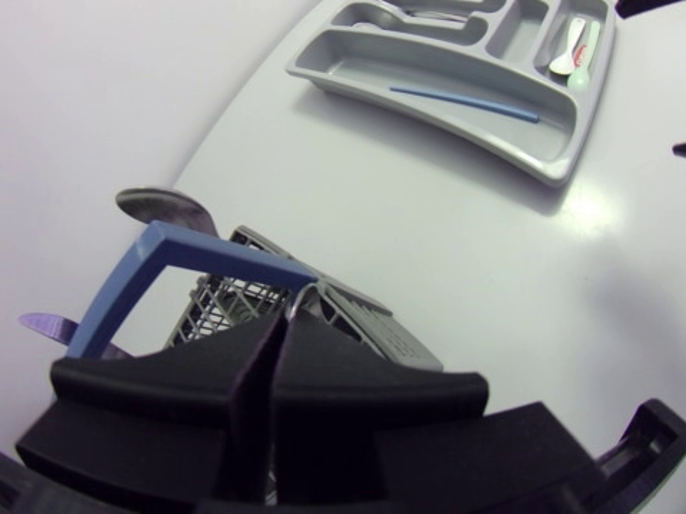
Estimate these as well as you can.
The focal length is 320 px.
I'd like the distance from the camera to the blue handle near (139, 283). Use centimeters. ~10.0 cm
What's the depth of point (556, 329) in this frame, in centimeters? ~19.7 cm
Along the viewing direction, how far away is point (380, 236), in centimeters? ~29.5 cm
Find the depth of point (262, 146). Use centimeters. ~43.2 cm
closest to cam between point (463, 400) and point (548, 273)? point (463, 400)
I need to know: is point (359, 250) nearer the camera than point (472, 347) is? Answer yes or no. no
